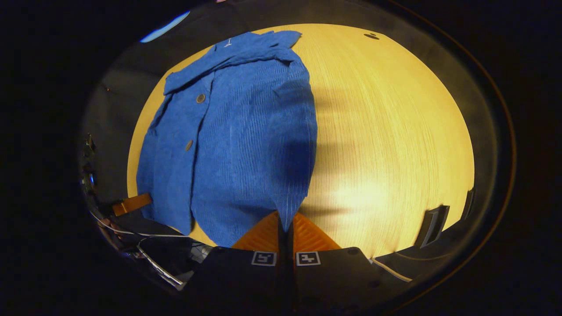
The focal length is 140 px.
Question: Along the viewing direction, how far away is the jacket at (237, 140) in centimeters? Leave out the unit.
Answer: 18.0

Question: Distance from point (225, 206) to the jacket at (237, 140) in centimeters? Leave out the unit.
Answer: 10.0

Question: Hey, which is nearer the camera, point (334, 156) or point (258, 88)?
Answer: point (334, 156)

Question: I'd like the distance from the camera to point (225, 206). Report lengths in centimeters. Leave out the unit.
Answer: 16.4

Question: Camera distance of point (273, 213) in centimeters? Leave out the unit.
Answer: 14.1

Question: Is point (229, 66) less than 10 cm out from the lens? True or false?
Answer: False

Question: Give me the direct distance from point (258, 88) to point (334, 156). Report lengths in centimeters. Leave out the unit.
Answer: 16.3

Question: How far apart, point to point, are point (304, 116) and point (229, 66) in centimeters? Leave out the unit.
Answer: 24.8

